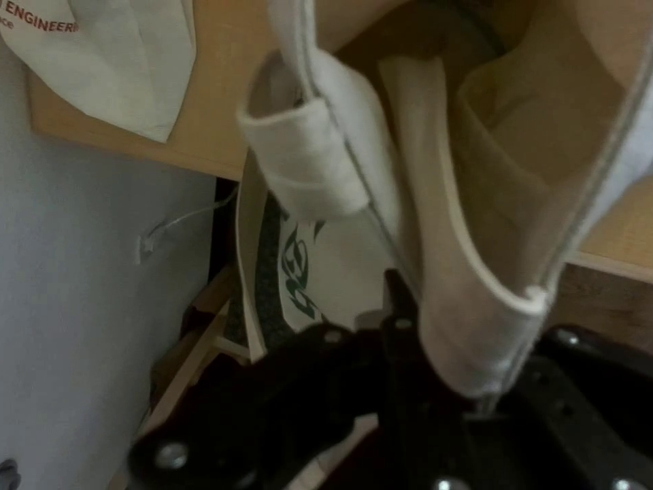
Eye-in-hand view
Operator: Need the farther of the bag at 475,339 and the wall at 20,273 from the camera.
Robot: The wall.
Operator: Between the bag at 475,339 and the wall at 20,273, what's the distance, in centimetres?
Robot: 78.0 cm.
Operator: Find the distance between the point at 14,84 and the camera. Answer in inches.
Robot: 24.4 in.
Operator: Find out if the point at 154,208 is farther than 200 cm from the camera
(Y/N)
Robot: N.
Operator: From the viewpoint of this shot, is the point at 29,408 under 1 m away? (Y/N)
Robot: Y.
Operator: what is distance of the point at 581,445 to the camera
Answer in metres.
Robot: 0.077 m.
